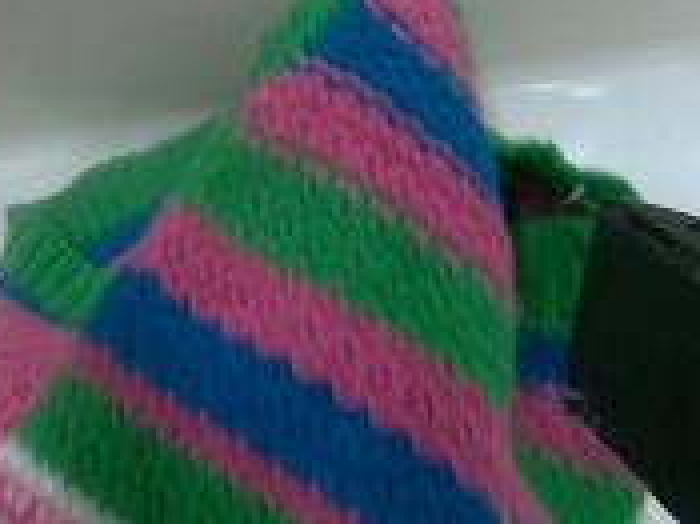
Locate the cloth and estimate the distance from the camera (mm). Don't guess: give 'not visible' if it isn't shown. (306, 326), 136 mm
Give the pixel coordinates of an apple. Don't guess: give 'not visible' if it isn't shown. not visible
